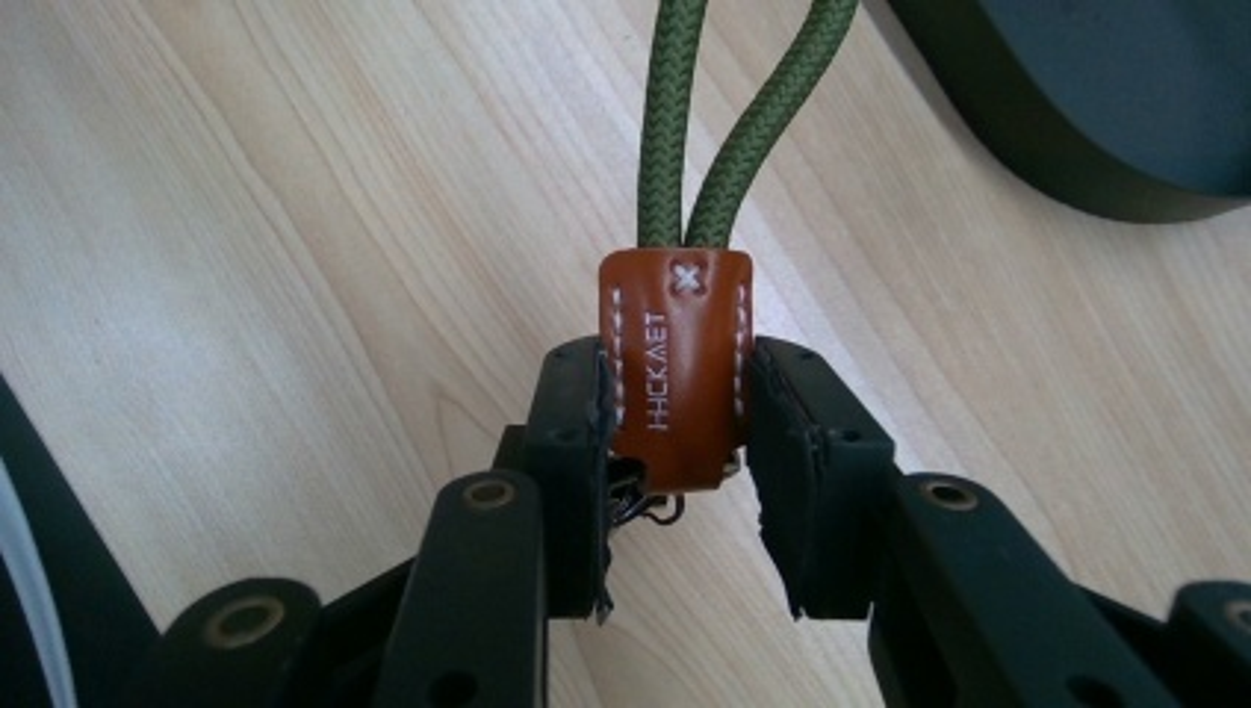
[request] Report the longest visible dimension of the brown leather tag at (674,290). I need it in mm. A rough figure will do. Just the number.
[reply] 36
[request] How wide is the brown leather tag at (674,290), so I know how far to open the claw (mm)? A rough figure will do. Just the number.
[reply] 19
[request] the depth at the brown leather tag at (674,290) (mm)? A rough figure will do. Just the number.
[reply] 92
